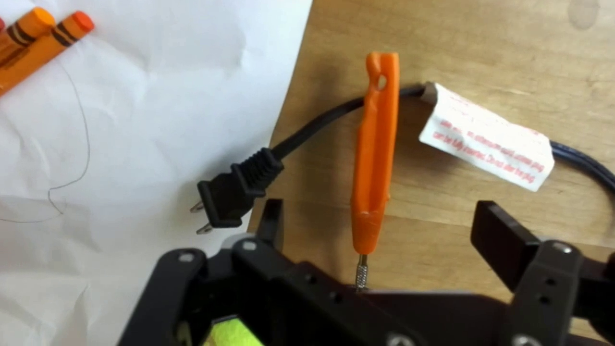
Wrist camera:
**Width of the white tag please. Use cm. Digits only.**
2.5

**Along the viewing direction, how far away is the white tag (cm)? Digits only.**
15.4

